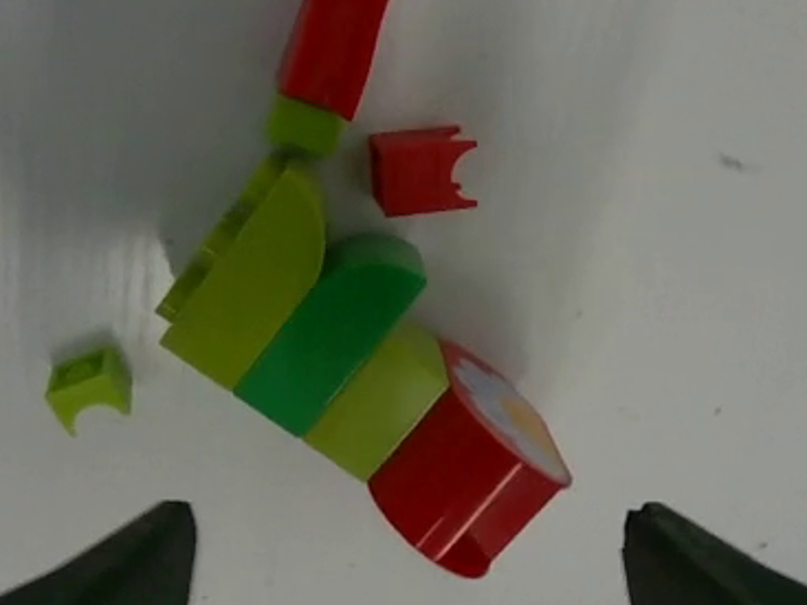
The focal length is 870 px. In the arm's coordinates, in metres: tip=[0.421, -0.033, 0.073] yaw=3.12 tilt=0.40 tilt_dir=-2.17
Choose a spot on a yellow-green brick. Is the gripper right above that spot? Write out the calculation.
Yellow-green brick: pixel (399, 381)
Where the gripper would land: (355, 386)
Offset right in the picture ≈ 0.010 m
Offset up in the picture ≈ 0.000 m
Picture right, in the arm's axes = (cos(yaw), sin(yaw)) = (cos(3.12), sin(3.12)) = (-1.000, 0.022)
Picture up, in the arm's axes = (-sin(yaw), cos(yaw)) = (-0.022, -1.000)
Move = offset right · picture right + offset up · picture up = 0.010 · (-1.000, 0.022) + 0.000 · (-0.022, -1.000) = (-0.010, 0.000) m
Target = tip + move = (0.421, -0.033) + (-0.010, 0.000) = (0.411, -0.033) m
Length of the move = √((-0.010)² + 0.000²) = 0.010 m
Lined up (within 0.02 m)? 0.010 < 0.02, so yes
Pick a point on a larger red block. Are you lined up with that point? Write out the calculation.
Larger red block: pixel (326, 64)
Where the gripper would land: (355, 386)
Offset right in the picture ≈ 0.001 m
Offset up in the picture ≈ 0.064 m
Picture right, in the arm's axes = (cos(yaw), sin(yaw)) = (cos(3.12), sin(3.12)) = (-1.000, 0.022)
Picture up, in the arm's axes = (-sin(yaw), cos(yaw)) = (-0.022, -1.000)
Move = offset right · picture right + offset up · picture up = 0.001 · (-1.000, 0.022) + 0.064 · (-0.022, -1.000) = (-0.002, -0.064) m
Target = tip + move = (0.421, -0.033) + (-0.002, -0.064) = (0.419, -0.097) m
Length of the move = √((-0.002)² + (-0.064)²) = 0.064 m
Lined up (within 0.02 m)? 0.064 ≥ 0.02, so no
